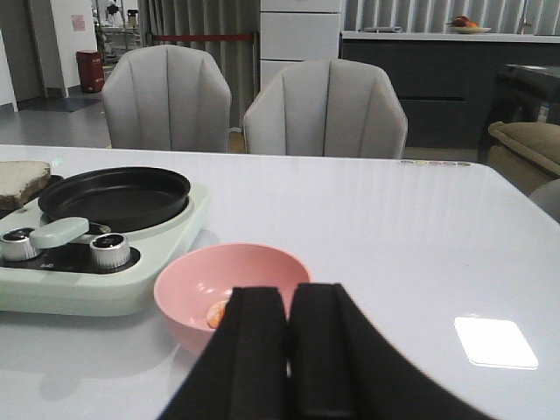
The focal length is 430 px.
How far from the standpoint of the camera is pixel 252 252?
0.422 m

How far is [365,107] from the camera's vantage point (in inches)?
50.61

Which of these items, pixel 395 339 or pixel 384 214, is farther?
pixel 384 214

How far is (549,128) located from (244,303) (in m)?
1.644

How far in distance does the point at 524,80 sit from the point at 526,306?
1768 mm

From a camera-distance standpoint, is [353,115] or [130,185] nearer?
[130,185]

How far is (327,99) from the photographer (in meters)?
1.345

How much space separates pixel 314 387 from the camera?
0.078 meters

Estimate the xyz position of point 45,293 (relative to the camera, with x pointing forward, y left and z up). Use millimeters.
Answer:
(367, 196, -79)

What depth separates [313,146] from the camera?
1.360 m

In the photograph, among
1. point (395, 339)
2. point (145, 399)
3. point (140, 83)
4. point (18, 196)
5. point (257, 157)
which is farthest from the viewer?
point (140, 83)

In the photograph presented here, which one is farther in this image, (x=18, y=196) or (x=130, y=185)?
(x=130, y=185)

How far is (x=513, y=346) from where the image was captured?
0.386 meters

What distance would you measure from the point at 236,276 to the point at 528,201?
0.531 m

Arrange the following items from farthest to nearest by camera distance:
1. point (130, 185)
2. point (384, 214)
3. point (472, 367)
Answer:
point (384, 214) > point (130, 185) > point (472, 367)

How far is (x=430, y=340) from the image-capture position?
1.286 ft

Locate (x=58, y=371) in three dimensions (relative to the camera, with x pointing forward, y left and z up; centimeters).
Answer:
(35.3, 17.8, -13.9)

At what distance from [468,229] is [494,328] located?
0.218 m

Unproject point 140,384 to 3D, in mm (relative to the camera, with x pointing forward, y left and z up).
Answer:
(341, 108, -145)

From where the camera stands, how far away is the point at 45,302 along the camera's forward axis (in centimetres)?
37.3

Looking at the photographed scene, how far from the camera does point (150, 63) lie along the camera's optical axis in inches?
68.30

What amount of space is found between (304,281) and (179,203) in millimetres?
177

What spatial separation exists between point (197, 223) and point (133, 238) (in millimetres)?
86
